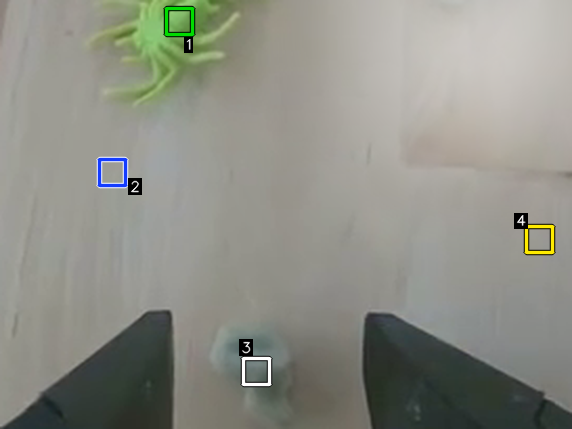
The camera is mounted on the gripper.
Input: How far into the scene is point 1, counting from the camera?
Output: Maybe 5.4 in.
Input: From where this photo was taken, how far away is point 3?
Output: The depth is 4.8 in.
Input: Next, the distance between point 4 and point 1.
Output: My estimate is 3.2 in.
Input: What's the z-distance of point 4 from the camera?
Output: Looks like 5.1 in.
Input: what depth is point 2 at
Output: Close to 5.3 in.
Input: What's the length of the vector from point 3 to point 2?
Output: Looks like 1.9 in.
